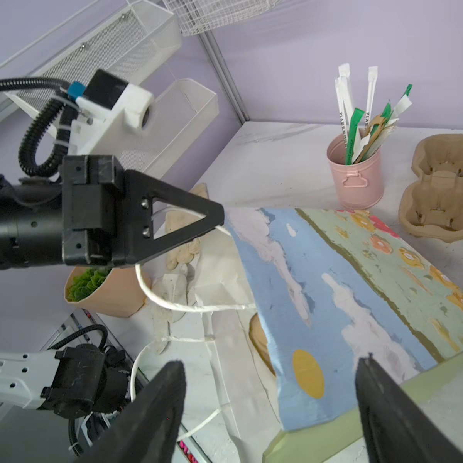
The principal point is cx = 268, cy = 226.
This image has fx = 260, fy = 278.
> In the camera frame (x right, y down, z forward), what are the coordinates of the pink cup if the origin is placed at the point where the gripper's fingertips meet? Use m.
(0.161, -0.125, 0.367)
